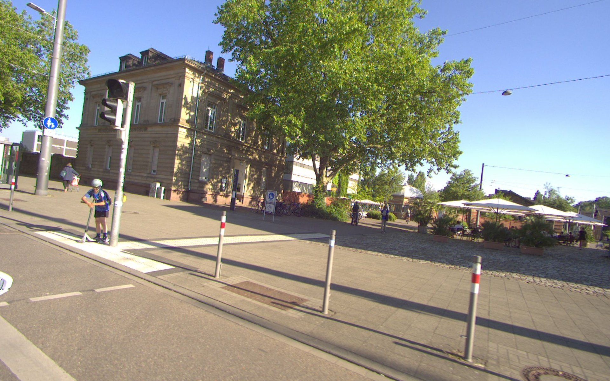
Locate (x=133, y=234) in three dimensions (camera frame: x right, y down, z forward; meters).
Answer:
(-4.81, 0.96, 8.73)

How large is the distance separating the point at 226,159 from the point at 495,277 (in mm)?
22218

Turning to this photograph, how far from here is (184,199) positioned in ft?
76.5

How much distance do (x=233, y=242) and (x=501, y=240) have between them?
15.3 m

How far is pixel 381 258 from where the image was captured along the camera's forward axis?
946 cm

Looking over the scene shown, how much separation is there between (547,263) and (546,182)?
6143 cm

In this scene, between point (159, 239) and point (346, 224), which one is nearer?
point (159, 239)

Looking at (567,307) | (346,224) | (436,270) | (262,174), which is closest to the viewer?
(567,307)

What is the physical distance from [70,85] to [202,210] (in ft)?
89.9

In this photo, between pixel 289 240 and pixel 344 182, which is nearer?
pixel 289 240

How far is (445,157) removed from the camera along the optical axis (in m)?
24.9

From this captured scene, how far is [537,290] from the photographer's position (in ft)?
23.2

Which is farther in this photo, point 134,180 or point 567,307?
point 134,180

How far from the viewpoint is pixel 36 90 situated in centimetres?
3176

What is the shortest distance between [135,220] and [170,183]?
1184 cm

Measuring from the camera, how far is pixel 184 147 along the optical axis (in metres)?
23.0

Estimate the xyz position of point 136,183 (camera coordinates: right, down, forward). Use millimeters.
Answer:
(-13414, -1215, 24781)

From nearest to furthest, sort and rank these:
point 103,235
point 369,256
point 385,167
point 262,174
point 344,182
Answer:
point 103,235 < point 369,256 < point 262,174 < point 385,167 < point 344,182

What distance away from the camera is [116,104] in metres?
6.47

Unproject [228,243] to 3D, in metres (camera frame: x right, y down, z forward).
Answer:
(-2.23, 1.25, 9.01)

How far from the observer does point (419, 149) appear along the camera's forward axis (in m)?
25.8

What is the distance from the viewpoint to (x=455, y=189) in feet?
143

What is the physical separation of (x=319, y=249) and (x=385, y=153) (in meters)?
23.5
